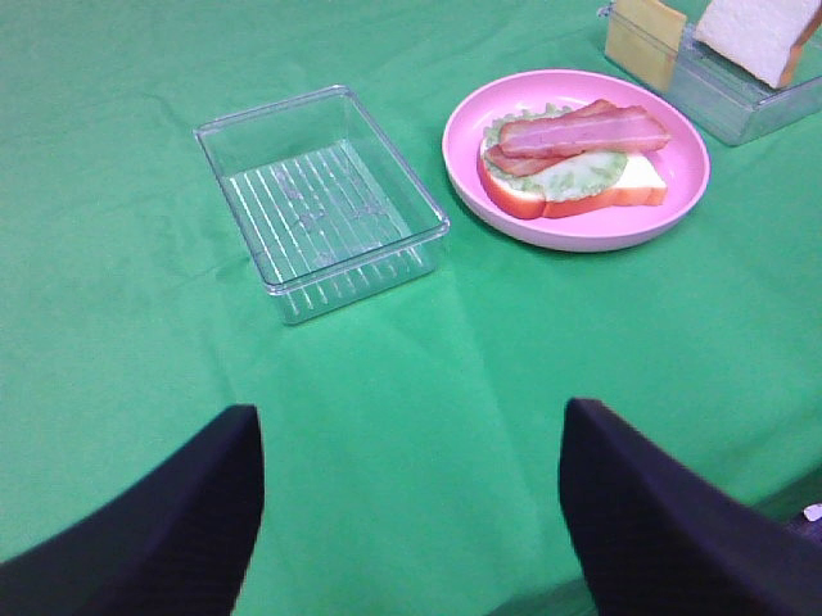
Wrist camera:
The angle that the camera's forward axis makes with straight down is 37 degrees.
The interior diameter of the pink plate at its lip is 20 centimetres.
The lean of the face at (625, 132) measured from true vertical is 82 degrees.
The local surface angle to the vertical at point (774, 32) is 11 degrees.
